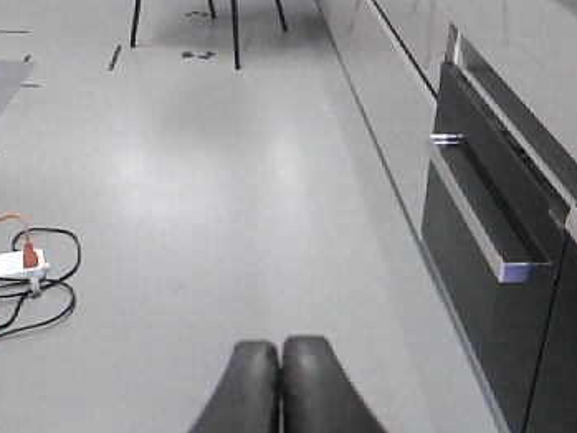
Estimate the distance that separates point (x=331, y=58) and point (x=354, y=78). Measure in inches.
18.3 in.
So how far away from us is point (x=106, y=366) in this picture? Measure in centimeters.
151.8 cm.
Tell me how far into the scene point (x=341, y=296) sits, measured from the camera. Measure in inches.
68.4 in.
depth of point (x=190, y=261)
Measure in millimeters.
1835 mm.
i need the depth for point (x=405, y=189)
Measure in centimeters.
188.8 cm.
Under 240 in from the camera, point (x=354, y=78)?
Yes.
